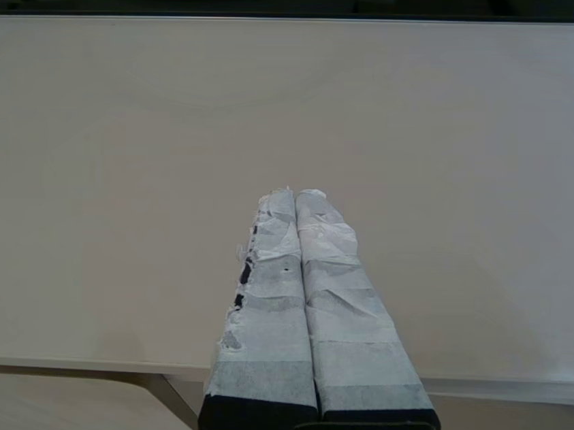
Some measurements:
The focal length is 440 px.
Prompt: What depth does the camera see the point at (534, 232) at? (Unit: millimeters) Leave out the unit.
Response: 267

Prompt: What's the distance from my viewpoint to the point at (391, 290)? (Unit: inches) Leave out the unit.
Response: 9.6

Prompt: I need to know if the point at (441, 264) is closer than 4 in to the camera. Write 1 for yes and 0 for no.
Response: 0

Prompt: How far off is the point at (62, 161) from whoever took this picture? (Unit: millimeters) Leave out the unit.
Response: 281

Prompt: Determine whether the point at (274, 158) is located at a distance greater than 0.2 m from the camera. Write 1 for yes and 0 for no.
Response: 1

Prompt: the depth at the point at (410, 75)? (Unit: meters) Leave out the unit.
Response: 0.341

